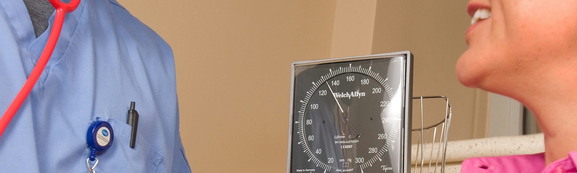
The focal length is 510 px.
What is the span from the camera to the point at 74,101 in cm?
78

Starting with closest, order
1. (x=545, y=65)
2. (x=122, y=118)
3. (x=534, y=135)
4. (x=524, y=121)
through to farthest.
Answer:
1. (x=545, y=65)
2. (x=122, y=118)
3. (x=534, y=135)
4. (x=524, y=121)

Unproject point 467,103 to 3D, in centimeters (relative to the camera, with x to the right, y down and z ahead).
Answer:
(93, 9, 263)

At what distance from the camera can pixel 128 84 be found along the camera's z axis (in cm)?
89

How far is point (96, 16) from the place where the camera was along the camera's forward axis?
0.92 metres

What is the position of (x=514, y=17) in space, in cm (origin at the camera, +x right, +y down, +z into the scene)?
(30, -9, 66)

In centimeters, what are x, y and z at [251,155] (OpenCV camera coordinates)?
(-12, 22, 161)

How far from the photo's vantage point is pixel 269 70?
1.72 metres

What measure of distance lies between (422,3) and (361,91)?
141 cm

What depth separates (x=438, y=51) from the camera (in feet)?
7.81

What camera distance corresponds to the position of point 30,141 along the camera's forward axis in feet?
2.21

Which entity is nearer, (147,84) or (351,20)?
(147,84)

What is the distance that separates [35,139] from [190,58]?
2.41 ft

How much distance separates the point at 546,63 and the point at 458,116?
1.93 meters

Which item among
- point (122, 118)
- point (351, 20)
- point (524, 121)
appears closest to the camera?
point (122, 118)

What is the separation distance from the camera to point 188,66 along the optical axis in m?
1.40

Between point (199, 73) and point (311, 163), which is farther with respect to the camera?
point (199, 73)

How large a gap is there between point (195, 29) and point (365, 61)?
0.61 meters

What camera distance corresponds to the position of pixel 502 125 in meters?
2.70

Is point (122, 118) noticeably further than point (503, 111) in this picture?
No

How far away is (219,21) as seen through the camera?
4.97ft

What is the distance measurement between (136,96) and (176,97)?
142 millimetres

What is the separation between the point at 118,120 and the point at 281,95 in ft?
3.21
